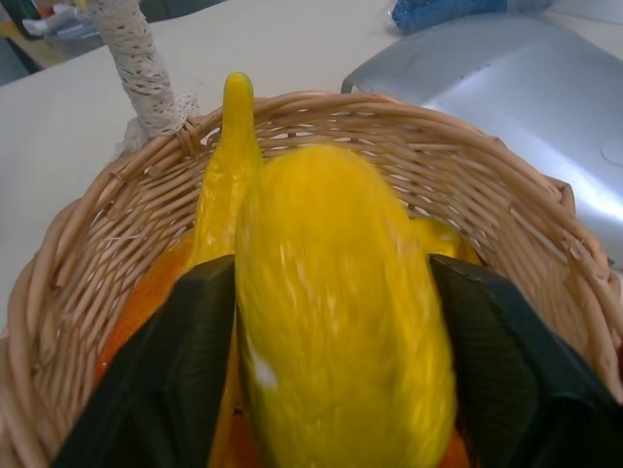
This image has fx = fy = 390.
From the point at x=333, y=162 to the lemon at pixel x=341, y=292 it is 3.3 centimetres.
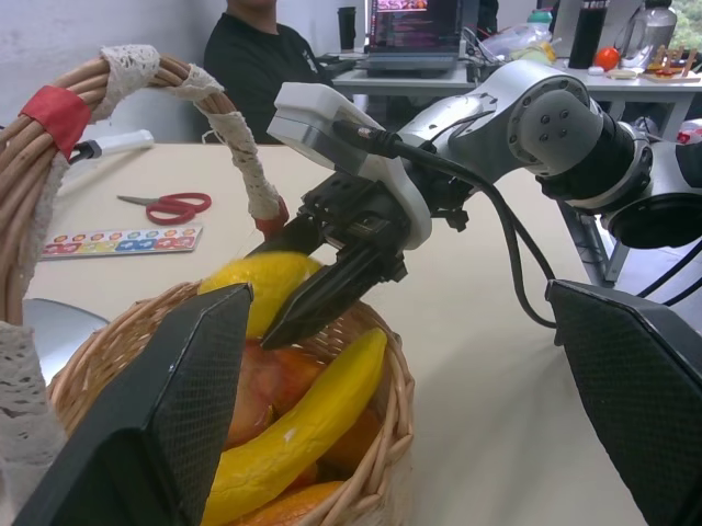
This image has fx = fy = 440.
From the point at x=694, y=392 to the point at x=90, y=78 it is 15.5 centimetres.
